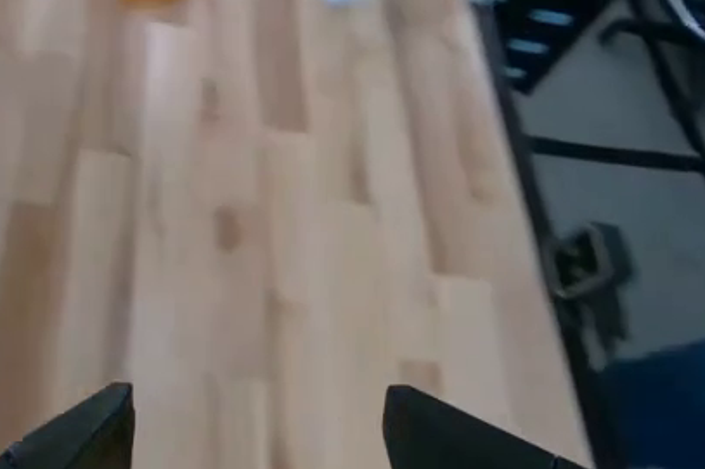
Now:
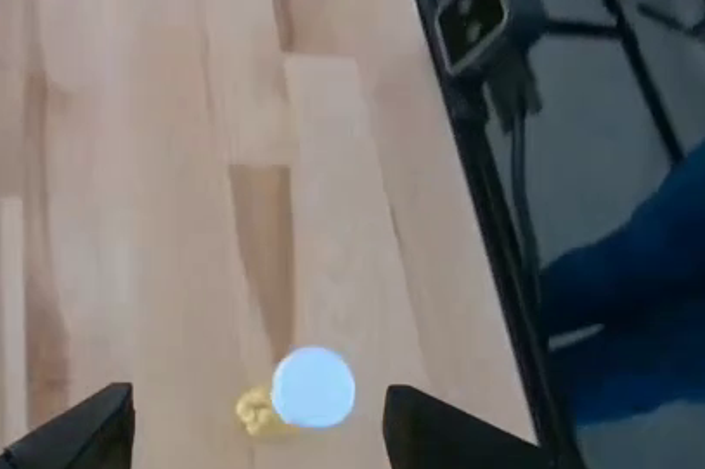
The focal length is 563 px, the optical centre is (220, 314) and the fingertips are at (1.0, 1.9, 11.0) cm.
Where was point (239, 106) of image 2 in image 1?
[406, 317]
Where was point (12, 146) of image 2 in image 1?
[258, 341]
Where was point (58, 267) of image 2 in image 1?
[289, 429]
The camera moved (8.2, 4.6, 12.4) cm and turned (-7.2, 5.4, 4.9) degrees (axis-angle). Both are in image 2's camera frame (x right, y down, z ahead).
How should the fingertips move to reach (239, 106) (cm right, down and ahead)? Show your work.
Same point in image 1: (406, 317)
Lens distortion: small
With the camera's turn undone = (406, 317) rotated by (7.2, -5.4, -4.9) degrees = (347, 233)
Shift in y = 233 − 106 = 127 px
Pixels from centre = 233 − 314 = -81 px
Depth = (focal length × move down − pixels from centre × move ahead) ÷ shift = (563 × 4.6 − (-81) × 12.4) ÷ 127 = (2589.8 − (-1004.4)) ÷ 127 = 3594.2 ÷ 127 = 28.3 cm
Right of the camera = (x − centre x) × depth ÷ focal length = (239 − 220) × 28.3 ÷ 563 = 1.0 cm
Down from the camera = (y − centre y) × depth ÷ focal length = (106 − 314) × 28.3 ÷ 563 = -10.5 cm
Offset = (right, down, depth) − fingertips = (1.0, -10.5, 28.3) − (1.0, 1.9, 11.0) = (0.0, -12.4, 17.3) cm
Between the fingers? no
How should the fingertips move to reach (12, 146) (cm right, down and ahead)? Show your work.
Same point in image 1: (258, 341)
Lens distortion: small
With the camera's turn undone = (258, 341) rotated by (7.2, -5.4, -4.9) degrees = (204, 269)
Shift in x = 204 − 12 = 192 px
Pixels from centre = 204 − 220 = -16 px
Depth = (focal length × move right − pixels from centre × move ahead) ÷ shift = (563 × 8.2 − (-16) × 12.4) ÷ 192 = (4616.6 − (-198.4)) ÷ 192 = 4815 ÷ 192 = 25.1 cm
Right of the camera = (x − centre x) × depth ÷ focal length = (12 − 220) × 25.1 ÷ 563 = -9.3 cm
Down from the camera = (y − centre y) × depth ÷ focal length = (146 − 314) × 25.1 ÷ 563 = -7.5 cm
Offset = (right, down, depth) − fingertips = (-9.3, -7.5, 25.1) − (1.0, 1.9, 11.0) = (-10.3, -9.4, 14.1) cm
Between the fingers? no
